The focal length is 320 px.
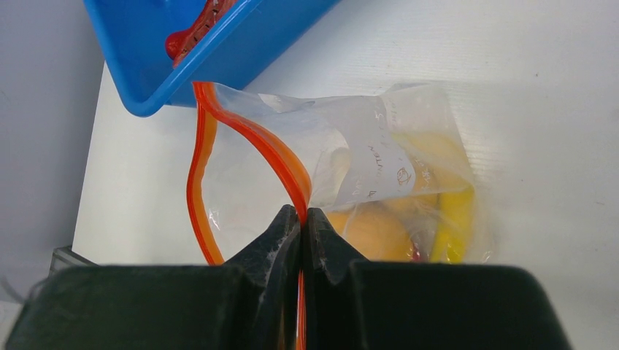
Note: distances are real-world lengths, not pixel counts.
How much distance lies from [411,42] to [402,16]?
34mm

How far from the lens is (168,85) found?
0.338m

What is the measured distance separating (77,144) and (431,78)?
0.662m

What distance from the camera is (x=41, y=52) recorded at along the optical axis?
55.1cm

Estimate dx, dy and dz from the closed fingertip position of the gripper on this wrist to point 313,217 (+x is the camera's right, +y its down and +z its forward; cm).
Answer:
(0.5, -0.1, -2.5)

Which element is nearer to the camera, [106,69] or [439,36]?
[439,36]

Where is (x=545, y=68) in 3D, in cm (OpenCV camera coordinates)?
(22.7, -10.0, 29.6)

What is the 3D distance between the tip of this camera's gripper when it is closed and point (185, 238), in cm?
39.1

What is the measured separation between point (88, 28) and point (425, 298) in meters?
0.776

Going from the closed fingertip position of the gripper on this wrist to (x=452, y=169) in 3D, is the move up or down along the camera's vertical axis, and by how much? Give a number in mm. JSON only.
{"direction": "up", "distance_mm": 22}

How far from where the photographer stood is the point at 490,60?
0.317 m

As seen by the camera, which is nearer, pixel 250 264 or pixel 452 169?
pixel 250 264

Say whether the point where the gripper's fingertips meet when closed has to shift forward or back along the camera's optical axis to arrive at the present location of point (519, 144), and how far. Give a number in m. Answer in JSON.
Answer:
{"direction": "forward", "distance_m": 0.152}

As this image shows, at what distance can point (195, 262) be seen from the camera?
0.472m

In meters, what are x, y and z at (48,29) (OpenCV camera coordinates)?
(-0.459, -0.256, 0.553)

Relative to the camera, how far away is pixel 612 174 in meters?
0.271

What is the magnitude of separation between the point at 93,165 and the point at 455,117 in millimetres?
627

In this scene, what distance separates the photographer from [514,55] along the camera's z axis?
308mm

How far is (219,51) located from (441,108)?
245mm

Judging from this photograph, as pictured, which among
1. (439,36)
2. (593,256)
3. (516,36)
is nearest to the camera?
(593,256)

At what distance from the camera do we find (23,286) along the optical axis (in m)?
0.616

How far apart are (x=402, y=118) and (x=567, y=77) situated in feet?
0.494

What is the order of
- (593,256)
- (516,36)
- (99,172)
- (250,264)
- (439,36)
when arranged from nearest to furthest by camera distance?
(250,264) → (593,256) → (516,36) → (439,36) → (99,172)

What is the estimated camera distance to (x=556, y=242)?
28.4 centimetres

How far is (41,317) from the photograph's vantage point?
1.21 inches

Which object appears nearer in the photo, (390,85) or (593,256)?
(593,256)

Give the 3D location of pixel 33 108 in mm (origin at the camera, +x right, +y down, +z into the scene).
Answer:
(-492, -118, 561)
